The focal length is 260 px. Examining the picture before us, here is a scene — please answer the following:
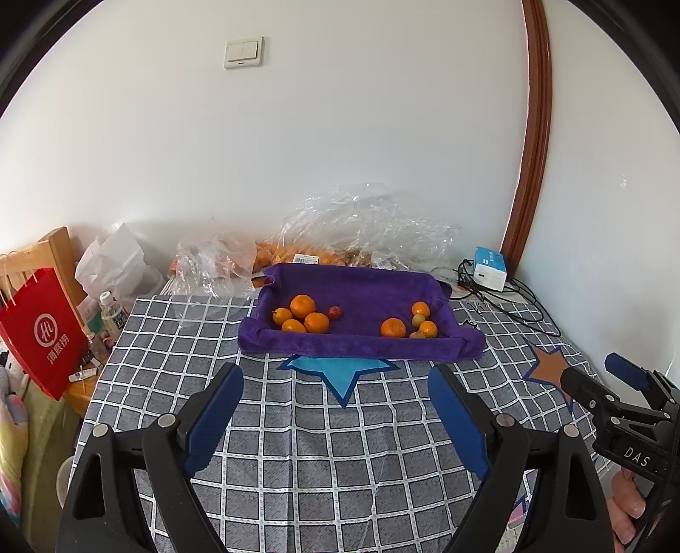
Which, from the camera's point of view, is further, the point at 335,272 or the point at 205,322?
the point at 335,272

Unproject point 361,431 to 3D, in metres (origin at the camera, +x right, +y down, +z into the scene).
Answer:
(0.032, 0.165, 0.289)

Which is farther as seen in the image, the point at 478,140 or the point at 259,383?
the point at 478,140

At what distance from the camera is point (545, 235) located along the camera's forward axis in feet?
1.843

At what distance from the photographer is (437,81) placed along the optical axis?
0.444 metres

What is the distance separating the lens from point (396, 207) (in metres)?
0.607

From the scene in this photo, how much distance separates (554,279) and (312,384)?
0.689 m

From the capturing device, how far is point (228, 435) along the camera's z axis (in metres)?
0.262

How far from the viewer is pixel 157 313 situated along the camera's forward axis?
41.4 centimetres

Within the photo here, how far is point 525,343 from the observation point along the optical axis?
419 mm

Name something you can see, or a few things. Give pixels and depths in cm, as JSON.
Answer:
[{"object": "grey checked tablecloth", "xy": [323, 460], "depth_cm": 24.9}, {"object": "small red fruit", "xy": [335, 312], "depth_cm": 44.5}]

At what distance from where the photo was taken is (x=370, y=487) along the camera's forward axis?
0.746 ft

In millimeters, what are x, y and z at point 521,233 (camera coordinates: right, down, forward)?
(575, -193, 646)

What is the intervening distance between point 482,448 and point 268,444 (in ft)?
0.866

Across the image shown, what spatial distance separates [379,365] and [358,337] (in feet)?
0.176

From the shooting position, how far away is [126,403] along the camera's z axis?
0.256 meters

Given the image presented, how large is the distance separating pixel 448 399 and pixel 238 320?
0.399m

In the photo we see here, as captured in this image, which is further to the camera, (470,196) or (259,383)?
(470,196)
